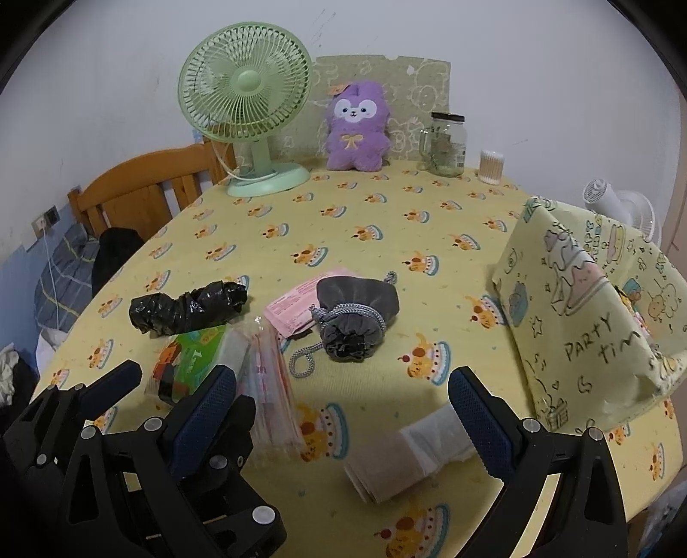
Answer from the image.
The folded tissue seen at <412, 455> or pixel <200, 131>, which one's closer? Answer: The folded tissue seen at <412, 455> is closer to the camera.
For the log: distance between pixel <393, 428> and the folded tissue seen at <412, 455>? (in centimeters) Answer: It comes to 2.7 centimeters.
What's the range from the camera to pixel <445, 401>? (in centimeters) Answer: Estimated at 15.0 centimeters.
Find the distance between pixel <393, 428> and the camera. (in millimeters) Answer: That's 140 millimeters.
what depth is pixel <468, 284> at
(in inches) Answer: Roughly 9.1 inches from the viewpoint.
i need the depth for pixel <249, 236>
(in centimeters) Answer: Around 32.4 centimeters.
